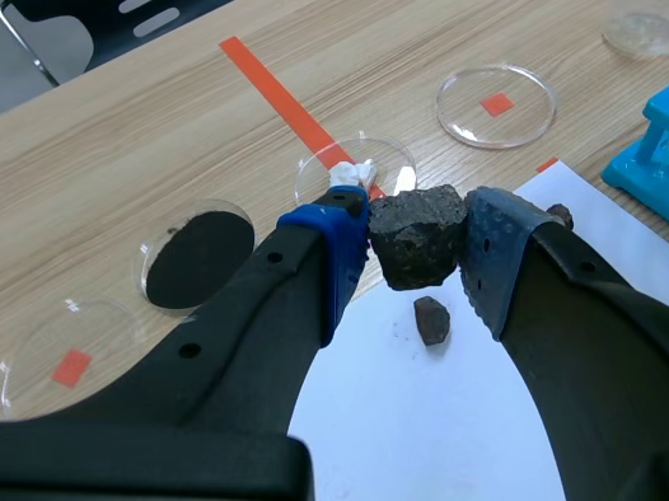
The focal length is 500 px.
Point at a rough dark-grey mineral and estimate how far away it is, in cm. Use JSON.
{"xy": [419, 224], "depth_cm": 12.8}
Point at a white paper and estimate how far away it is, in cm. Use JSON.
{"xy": [401, 418], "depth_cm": 27.2}
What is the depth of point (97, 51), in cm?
105.6
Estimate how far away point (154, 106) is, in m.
0.464
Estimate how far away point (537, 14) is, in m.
0.465
